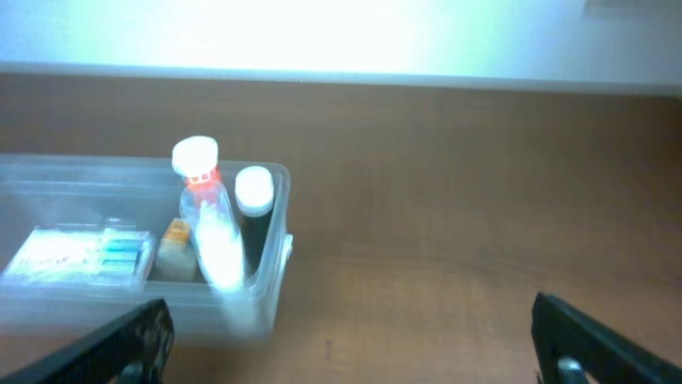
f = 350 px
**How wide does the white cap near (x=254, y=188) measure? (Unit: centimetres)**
around 3.0 cm

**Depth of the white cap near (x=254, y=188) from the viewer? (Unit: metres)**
around 0.278 m

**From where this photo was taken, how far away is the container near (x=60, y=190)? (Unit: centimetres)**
around 37.5 cm

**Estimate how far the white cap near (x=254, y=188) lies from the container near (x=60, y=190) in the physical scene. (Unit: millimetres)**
around 257 mm

